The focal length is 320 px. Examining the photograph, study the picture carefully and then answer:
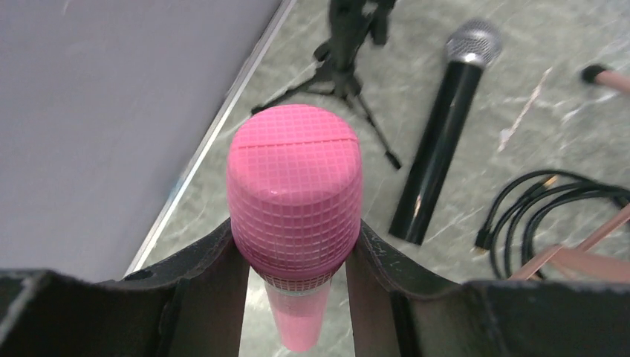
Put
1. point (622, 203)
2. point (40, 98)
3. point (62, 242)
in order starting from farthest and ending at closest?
point (622, 203) > point (62, 242) > point (40, 98)

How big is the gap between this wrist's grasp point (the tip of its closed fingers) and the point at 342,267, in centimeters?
21.4

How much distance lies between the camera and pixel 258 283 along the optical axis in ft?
1.152

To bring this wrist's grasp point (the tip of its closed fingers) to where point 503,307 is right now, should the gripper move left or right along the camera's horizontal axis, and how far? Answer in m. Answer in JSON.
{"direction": "right", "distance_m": 0.025}

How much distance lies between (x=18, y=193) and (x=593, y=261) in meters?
0.415

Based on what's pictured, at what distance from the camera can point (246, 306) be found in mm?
350

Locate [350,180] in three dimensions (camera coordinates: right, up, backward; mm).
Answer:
(10, 0, -88)

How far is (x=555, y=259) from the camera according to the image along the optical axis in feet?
0.947

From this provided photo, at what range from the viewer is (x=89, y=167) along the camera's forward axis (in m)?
0.238

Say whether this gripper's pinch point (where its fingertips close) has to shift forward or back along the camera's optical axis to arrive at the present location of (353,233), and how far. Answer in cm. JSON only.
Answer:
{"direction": "back", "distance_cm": 4.3}

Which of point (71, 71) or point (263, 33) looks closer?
point (71, 71)

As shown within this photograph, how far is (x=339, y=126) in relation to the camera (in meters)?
0.095

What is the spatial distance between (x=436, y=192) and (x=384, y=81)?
0.133 m

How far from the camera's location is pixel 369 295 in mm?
82

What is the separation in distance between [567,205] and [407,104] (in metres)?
0.199

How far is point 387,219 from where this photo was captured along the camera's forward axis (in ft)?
1.128

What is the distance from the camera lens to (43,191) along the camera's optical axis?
212mm

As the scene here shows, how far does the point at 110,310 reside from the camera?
0.147 ft

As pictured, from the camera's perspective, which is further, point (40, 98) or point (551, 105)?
point (551, 105)

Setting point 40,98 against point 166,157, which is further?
point 166,157

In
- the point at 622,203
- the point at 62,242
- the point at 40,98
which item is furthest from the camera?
the point at 622,203

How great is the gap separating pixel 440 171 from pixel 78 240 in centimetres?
33.5

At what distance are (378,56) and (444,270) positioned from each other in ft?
0.796

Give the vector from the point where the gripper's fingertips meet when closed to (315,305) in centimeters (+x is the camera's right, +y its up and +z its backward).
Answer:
(0.7, -4.3, -0.5)

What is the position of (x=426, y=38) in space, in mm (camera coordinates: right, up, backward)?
(123, 156, -351)

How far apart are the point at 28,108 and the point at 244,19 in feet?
0.689

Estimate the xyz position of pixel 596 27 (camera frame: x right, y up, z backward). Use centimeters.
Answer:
(30.1, 16.4, -34.0)
